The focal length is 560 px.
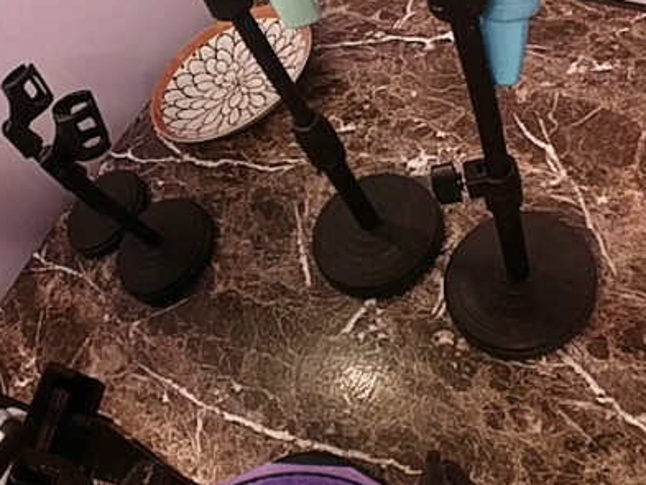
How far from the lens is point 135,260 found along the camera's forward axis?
21.01 inches

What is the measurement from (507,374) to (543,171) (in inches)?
6.55

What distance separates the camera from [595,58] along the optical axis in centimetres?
45.8

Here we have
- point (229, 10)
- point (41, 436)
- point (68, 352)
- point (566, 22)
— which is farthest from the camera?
point (68, 352)

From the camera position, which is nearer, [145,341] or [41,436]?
[41,436]

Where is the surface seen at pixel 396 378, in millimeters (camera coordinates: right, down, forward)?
(53, 98, 396)

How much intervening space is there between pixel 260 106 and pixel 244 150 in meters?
0.054

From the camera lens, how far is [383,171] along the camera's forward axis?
492mm

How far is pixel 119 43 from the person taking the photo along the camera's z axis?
2.250ft

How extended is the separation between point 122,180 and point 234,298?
9.03 inches

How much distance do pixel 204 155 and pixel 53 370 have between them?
405mm

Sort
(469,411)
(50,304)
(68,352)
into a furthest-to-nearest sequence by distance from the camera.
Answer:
(50,304)
(68,352)
(469,411)

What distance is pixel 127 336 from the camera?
51.3 cm

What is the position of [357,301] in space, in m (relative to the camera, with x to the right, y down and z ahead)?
(0.027, 0.046, 0.439)

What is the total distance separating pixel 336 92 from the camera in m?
0.565

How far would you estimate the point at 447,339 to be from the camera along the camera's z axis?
1.295 ft

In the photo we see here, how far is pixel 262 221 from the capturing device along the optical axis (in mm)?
518

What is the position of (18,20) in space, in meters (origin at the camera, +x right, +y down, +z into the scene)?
(-0.362, -0.261, 0.567)

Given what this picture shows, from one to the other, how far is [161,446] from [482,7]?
408mm

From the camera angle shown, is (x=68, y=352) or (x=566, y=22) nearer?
(x=566, y=22)

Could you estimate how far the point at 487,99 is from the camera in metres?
0.229

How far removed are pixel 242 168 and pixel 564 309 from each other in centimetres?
34.2
